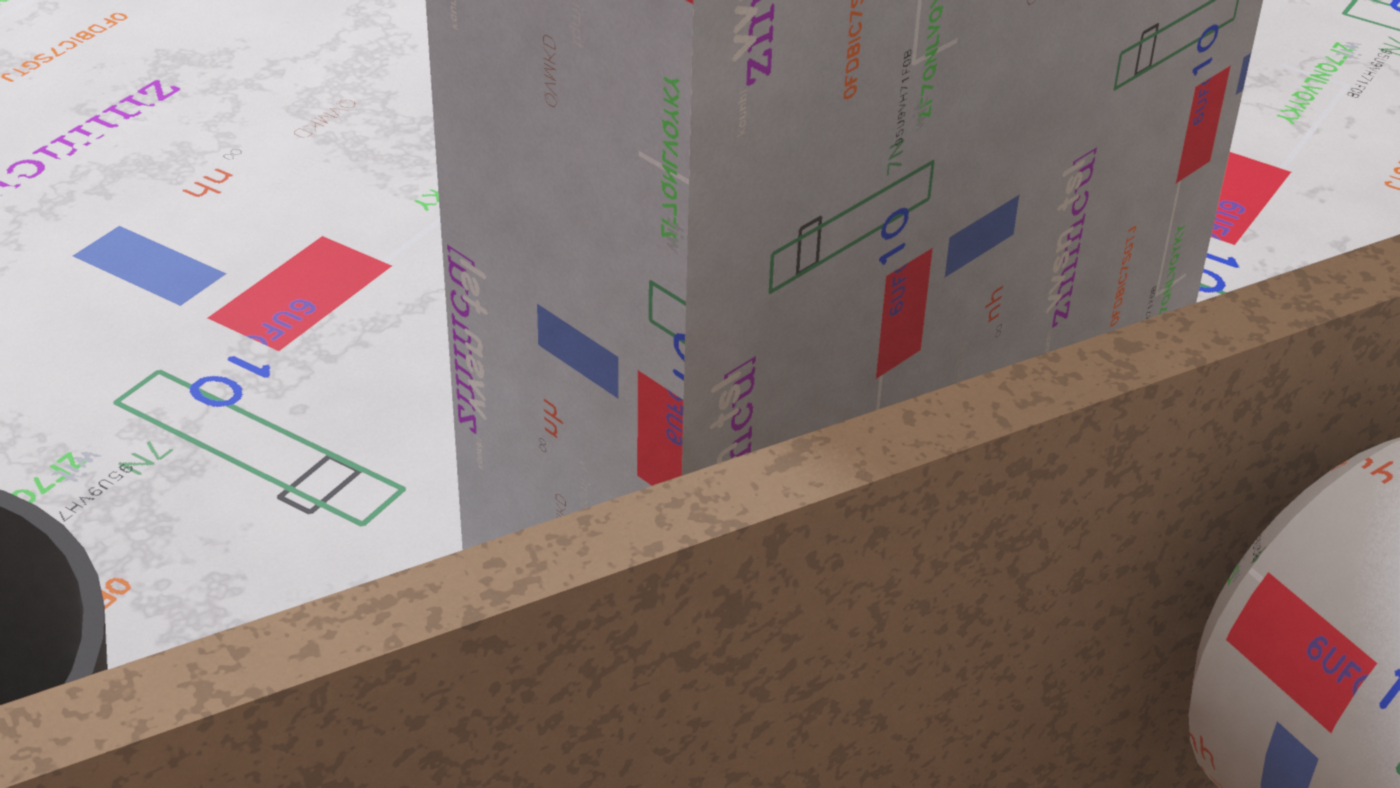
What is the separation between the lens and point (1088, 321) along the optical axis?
17.44 inches

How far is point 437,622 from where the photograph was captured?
262 mm

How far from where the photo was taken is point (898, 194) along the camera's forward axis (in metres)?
0.36

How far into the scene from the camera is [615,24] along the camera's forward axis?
311 millimetres

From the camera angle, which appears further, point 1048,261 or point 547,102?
point 1048,261

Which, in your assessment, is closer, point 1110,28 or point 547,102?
point 547,102

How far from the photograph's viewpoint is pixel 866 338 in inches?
14.86

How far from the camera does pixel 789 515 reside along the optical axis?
0.28 m

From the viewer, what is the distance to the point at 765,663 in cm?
29.7

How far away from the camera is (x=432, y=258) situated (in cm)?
52.9

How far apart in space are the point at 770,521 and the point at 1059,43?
5.51 inches

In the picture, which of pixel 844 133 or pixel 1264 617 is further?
pixel 844 133

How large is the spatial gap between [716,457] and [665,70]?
0.260 feet

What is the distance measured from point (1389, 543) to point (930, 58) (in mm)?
112

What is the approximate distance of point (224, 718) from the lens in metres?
0.25

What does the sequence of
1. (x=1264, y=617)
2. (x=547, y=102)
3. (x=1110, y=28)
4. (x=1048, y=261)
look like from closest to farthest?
1. (x=1264, y=617)
2. (x=547, y=102)
3. (x=1110, y=28)
4. (x=1048, y=261)

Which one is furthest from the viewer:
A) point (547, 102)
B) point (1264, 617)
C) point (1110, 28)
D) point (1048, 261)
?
point (1048, 261)

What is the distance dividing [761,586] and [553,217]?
0.294 ft

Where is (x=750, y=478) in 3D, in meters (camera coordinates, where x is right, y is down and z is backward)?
(0.007, 0.012, -0.285)

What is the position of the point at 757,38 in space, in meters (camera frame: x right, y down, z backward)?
(0.009, -0.054, -0.311)

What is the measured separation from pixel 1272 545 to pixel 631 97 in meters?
0.12

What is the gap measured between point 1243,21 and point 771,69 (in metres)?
0.15

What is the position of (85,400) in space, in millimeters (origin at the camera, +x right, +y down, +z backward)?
(-144, 2, -481)
